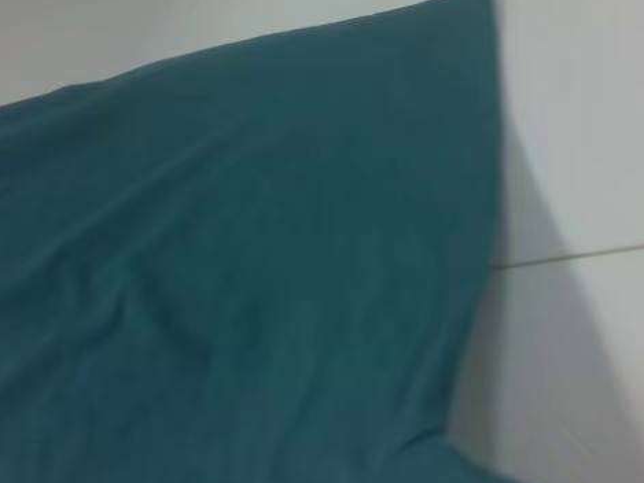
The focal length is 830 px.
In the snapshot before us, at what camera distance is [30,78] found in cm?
74.2

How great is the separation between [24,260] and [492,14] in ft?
1.180

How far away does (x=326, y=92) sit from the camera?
575mm

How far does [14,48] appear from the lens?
0.796 m

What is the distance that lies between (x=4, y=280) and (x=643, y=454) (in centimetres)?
39.9

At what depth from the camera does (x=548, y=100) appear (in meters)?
0.499

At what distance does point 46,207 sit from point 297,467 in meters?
0.307

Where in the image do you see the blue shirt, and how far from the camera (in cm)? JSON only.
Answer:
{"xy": [188, 295], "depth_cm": 48.1}

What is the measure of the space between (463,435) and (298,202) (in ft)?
0.622

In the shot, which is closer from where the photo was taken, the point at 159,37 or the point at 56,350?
the point at 56,350

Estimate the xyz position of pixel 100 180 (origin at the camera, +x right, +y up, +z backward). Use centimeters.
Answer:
(-15.8, 4.4, -59.0)

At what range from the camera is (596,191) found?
440 millimetres

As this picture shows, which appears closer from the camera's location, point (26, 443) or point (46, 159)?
point (26, 443)

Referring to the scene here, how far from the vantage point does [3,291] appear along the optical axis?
0.539m

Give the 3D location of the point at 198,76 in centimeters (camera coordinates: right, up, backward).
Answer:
(-9.6, 12.9, -64.1)

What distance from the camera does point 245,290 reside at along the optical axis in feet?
1.539

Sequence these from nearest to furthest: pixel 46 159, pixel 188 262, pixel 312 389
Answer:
1. pixel 312 389
2. pixel 188 262
3. pixel 46 159

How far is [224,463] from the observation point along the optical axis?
396mm
